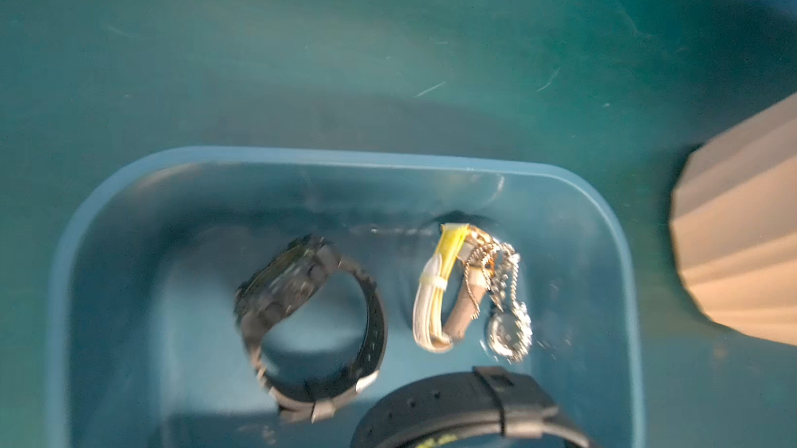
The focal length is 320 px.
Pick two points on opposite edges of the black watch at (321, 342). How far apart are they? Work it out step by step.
Physical size ≈ 7.9 cm
Edge pixels: (263, 268), (360, 391)
Size in the image = √((360 - 263)² + (391 - 268)²) = 157 px
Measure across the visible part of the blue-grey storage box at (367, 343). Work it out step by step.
Physical size ≈ 23.5 cm
Edge pixels: (48, 343), (637, 343)
Size in the image = 637 - 48 = 589 px
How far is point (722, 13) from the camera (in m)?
0.269
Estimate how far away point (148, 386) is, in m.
0.155
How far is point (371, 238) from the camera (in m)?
0.186
